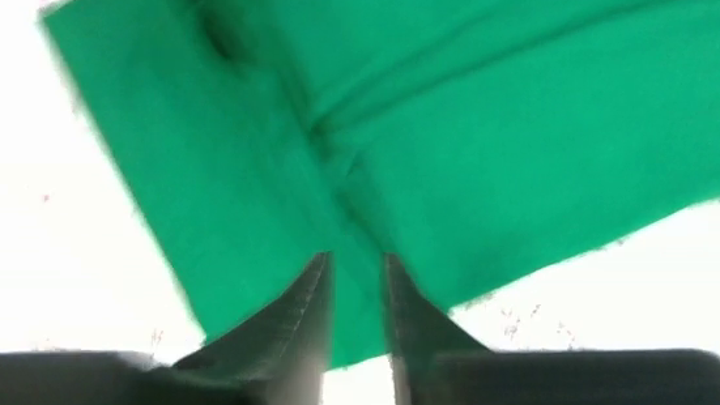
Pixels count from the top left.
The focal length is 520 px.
the green cloth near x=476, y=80 L-R distance from jaws: 4.8 centimetres right.
forward distance from the gripper tips along the tool axis to the green cloth: 9.5 centimetres.
